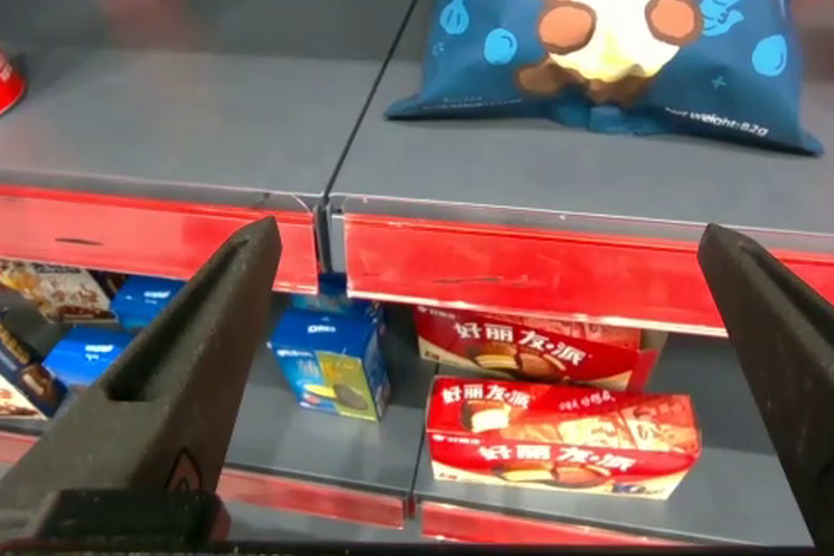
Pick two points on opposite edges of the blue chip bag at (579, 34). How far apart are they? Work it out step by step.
Real size ≈ 17.4 cm
Opposite edges: (434, 22), (799, 53)
Apparent size = √((799 − 434)² + (53 − 22)²) = 366 px
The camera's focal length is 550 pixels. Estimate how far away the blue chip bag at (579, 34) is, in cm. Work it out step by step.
Depth = focal length × real size / apparent size = 550 × 17.4 / 366 = 26.1 cm
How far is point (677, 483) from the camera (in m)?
0.49
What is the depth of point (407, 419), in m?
0.58
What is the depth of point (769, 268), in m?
0.10
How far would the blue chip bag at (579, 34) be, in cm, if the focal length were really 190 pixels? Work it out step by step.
Depth = focal length × real size / apparent size = 190 × 17.4 / 366 = 9.0 cm
